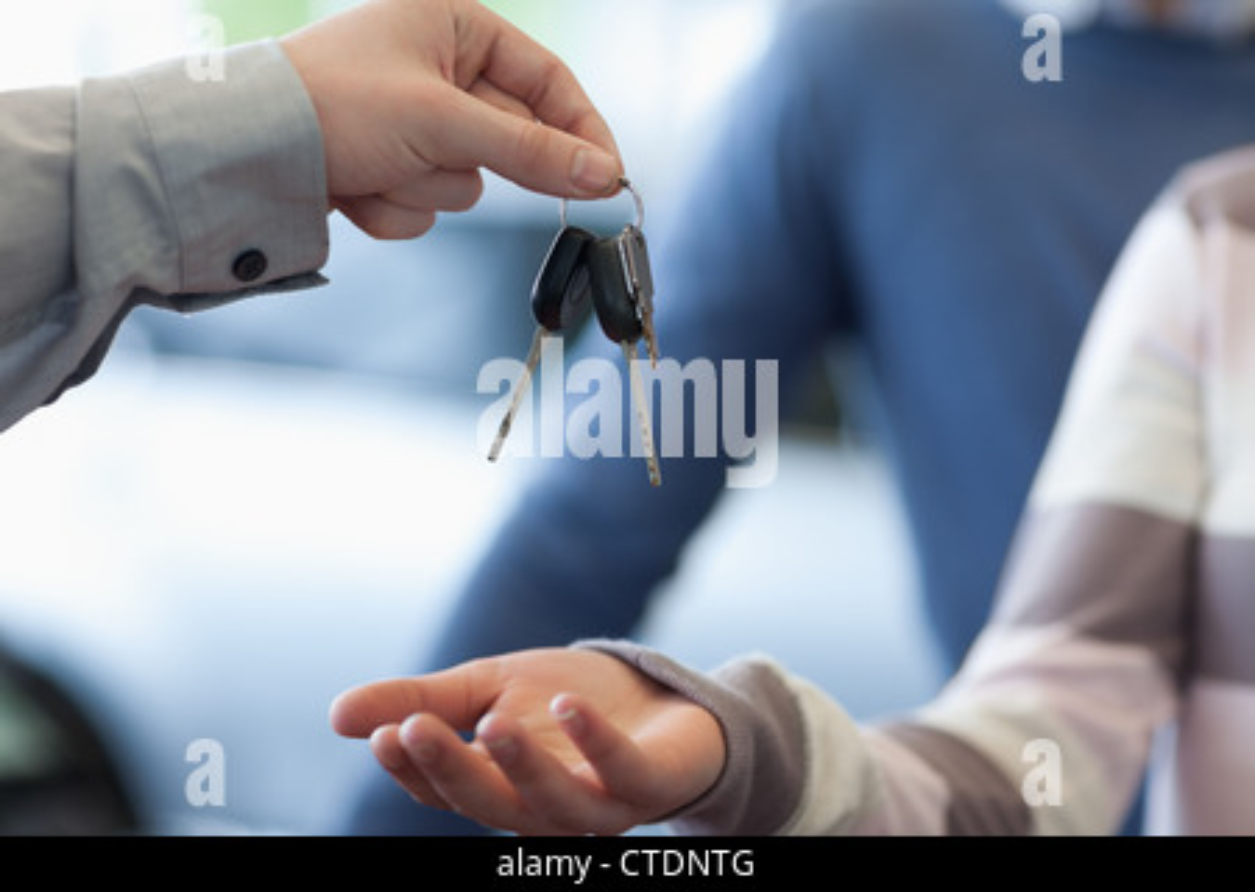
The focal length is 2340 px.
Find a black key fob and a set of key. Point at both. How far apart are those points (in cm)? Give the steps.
Black key fob: pixel (612, 291), depth ≈ 71.4 cm
Set of key: pixel (603, 294), depth ≈ 71.5 cm
Difference in the image plane ≈ 0.3 cm
Depth difference = 71.5 - 71.4 = 0.1 cm
Straight-line distance = √(difference in the image plane² + depth difference²) = √(0.3² + 0.1²) = 0.3 cm
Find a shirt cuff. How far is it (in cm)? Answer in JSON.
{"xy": [199, 179], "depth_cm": 71.8}
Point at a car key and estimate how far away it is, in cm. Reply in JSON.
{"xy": [623, 319], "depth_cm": 71.9}
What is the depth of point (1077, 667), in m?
1.027
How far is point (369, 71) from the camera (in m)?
0.721
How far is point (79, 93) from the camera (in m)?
0.715
